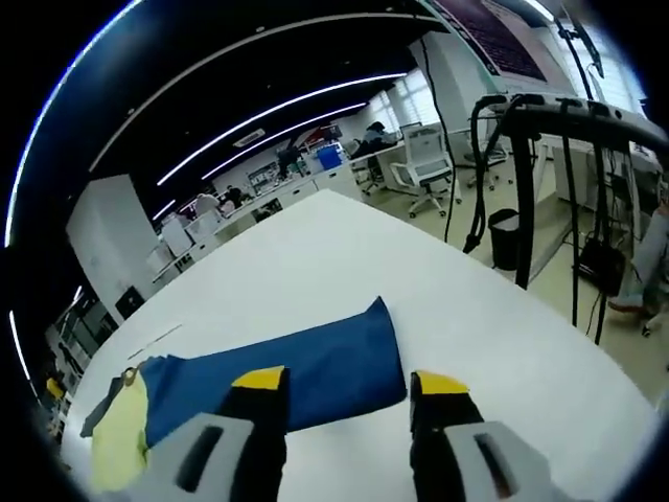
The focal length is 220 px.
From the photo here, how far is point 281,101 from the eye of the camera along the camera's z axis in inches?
139.18

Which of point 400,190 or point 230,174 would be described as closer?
point 400,190

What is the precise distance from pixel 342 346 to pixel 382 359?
0.034m

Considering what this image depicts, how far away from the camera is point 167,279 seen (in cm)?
216.3

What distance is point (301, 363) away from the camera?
0.153m

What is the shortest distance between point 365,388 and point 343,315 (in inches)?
2.98

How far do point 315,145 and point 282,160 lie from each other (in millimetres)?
937

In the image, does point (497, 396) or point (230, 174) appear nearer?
point (497, 396)

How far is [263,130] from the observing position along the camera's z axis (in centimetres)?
474.3

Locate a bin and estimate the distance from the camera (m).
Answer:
(504, 235), 0.951 m

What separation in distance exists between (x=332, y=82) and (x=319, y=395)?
536.4cm

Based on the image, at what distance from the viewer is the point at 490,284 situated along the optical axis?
142 millimetres

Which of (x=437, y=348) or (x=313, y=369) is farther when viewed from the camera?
(x=313, y=369)

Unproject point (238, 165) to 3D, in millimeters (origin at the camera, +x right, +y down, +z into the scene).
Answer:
(-2954, -2809, 5088)

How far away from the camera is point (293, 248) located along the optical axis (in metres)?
0.393

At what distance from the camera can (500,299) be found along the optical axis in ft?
0.417

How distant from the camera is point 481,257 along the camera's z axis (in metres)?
1.279

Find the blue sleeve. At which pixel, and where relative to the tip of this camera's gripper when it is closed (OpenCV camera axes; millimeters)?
[303, 377], offset (-42, 23, 14)

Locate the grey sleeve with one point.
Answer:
[99,408]

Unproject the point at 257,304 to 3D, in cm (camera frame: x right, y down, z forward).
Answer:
(-11.4, 4.8, 26.6)
